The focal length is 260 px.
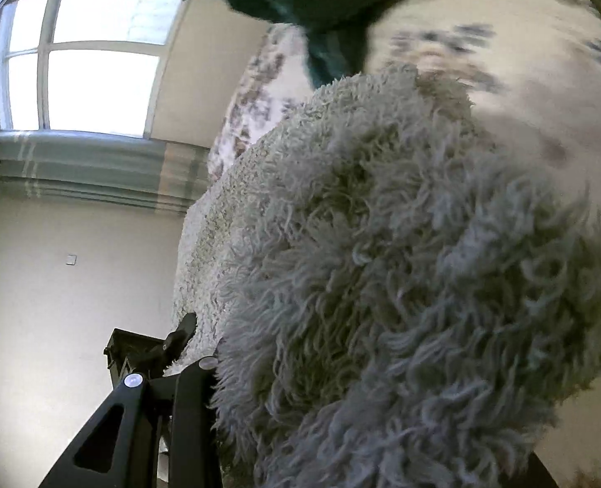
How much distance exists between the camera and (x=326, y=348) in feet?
0.212

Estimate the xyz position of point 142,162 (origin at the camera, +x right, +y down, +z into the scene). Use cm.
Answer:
(-115.2, -60.6, 153.4)

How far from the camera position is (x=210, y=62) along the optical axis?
1.122m

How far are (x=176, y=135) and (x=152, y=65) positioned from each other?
1.807 ft

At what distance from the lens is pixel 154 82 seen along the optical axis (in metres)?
1.129

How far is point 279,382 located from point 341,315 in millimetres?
26

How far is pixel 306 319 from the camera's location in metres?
0.068

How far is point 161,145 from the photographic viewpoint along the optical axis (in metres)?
1.527

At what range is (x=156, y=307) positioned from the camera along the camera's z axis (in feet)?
5.806

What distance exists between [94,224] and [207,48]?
1.745m

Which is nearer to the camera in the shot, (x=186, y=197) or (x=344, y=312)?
(x=344, y=312)

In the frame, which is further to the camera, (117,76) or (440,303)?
(117,76)

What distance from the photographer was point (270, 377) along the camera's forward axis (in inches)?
2.65

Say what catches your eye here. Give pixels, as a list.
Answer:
- window [93,74]

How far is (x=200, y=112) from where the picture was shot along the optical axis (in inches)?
54.51

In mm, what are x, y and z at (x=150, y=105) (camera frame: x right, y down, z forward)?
(-957, -898, 1240)

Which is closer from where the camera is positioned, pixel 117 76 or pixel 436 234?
pixel 436 234

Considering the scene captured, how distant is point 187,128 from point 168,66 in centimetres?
47.4
